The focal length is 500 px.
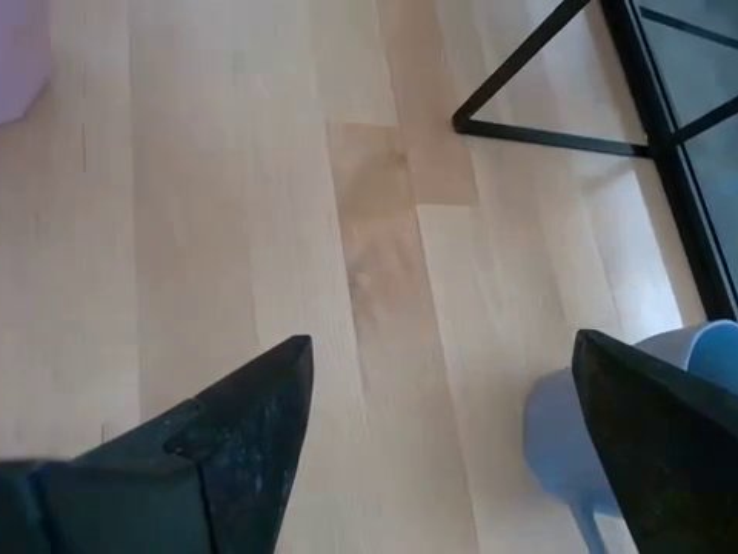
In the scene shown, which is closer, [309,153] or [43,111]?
[43,111]

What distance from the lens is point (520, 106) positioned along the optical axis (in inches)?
13.66

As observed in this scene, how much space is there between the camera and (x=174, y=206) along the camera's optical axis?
8.77 inches

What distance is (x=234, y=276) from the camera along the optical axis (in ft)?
0.736

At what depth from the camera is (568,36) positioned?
0.402 meters

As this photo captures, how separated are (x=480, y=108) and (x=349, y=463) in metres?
0.237

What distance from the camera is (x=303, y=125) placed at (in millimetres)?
265

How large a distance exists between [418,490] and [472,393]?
2.22 inches

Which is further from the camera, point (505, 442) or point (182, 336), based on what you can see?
point (505, 442)

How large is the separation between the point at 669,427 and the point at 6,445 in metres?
0.198

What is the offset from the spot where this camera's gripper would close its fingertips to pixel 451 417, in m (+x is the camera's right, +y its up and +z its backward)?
(0.025, -0.052, -0.139)

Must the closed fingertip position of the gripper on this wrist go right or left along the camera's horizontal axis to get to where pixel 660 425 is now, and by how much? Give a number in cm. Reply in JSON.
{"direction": "right", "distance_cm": 2.9}

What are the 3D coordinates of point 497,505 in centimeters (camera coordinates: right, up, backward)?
(6.4, -11.3, -24.3)

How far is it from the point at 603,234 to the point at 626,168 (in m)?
0.076

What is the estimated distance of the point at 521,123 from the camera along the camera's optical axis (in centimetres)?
34.2

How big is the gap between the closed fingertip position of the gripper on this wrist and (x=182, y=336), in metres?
0.135

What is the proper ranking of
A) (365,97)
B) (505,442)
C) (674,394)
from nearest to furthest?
(674,394)
(505,442)
(365,97)

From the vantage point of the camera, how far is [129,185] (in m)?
0.218

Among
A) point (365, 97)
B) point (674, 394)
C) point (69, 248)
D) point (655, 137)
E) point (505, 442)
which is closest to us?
point (674, 394)

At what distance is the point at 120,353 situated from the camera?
196 mm

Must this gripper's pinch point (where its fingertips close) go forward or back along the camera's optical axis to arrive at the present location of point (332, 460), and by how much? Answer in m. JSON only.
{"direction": "forward", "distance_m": 0.108}

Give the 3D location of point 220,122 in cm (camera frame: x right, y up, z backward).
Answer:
(-7.2, 7.5, -24.5)

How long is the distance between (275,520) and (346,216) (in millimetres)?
187

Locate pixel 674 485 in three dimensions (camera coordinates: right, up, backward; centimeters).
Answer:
(4.6, -3.1, -7.2)

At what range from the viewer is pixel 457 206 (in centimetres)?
29.3

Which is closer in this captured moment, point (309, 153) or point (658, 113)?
point (309, 153)

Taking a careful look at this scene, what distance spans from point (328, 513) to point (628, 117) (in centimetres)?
38.0
